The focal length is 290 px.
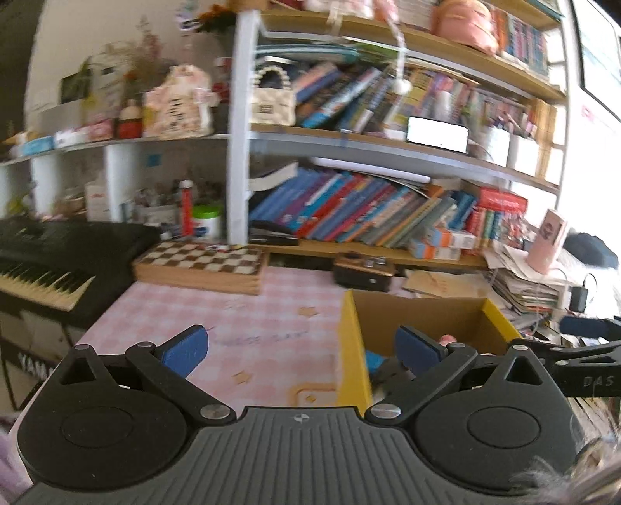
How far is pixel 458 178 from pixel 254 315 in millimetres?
723

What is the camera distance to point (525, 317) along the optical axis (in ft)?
1.710

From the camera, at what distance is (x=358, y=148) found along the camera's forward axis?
0.721 m

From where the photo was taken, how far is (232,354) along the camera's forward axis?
41.5 centimetres

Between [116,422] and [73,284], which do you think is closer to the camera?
[116,422]

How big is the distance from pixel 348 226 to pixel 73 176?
1107 mm

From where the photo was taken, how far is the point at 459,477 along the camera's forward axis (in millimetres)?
36

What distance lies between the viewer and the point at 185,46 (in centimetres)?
65.8

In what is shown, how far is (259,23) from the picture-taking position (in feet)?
1.695

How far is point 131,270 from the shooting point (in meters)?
0.571

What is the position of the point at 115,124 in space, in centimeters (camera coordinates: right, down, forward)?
(-52.9, -38.4, 64.4)

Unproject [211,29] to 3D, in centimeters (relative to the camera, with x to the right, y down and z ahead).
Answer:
(-25.5, -66.1, 61.4)

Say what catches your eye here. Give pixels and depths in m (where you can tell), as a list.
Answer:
- brown radio (363,270): 0.611 m
- black piano keyboard (47,264)
- pink checked tablecloth (233,311): 0.522 m
- wooden chessboard (202,264): 0.581 m

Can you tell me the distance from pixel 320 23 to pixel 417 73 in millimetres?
278

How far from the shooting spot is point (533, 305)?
533 millimetres

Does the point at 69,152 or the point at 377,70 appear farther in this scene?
the point at 69,152

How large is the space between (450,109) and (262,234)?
59.4cm

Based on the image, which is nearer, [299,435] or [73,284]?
[299,435]
